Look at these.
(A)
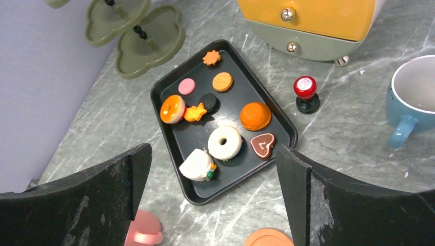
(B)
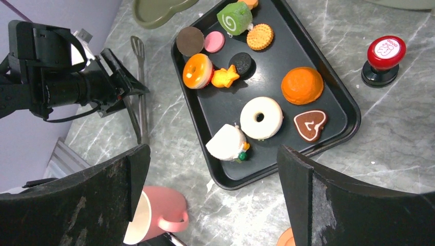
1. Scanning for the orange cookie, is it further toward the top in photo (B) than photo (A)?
yes
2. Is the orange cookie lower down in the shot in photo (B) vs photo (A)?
no
